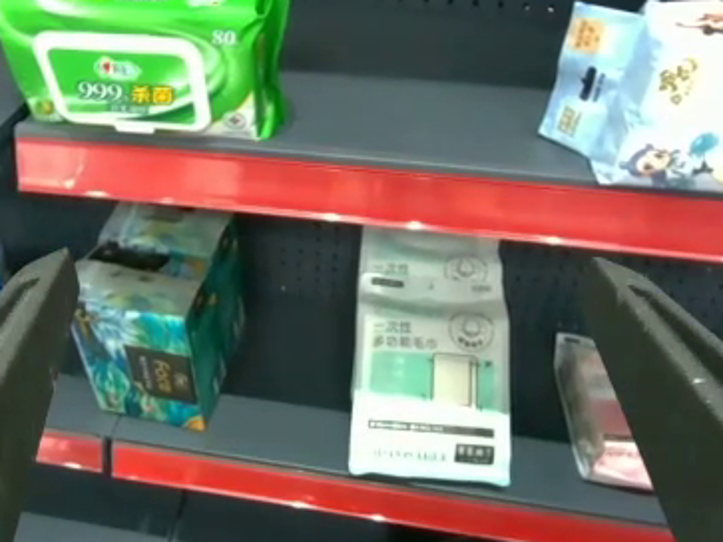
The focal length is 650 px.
> Pixel <562, 230> — depth? I need it in inches. Answer in JSON.
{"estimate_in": 18.6}
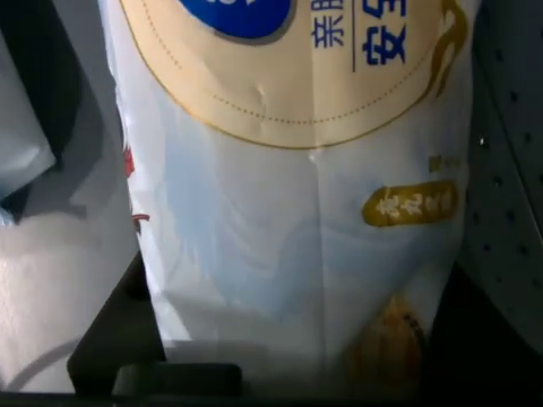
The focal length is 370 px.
> Pixel <493, 166> — depth? I need it in inches. Answer in JSON.
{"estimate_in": 9.1}
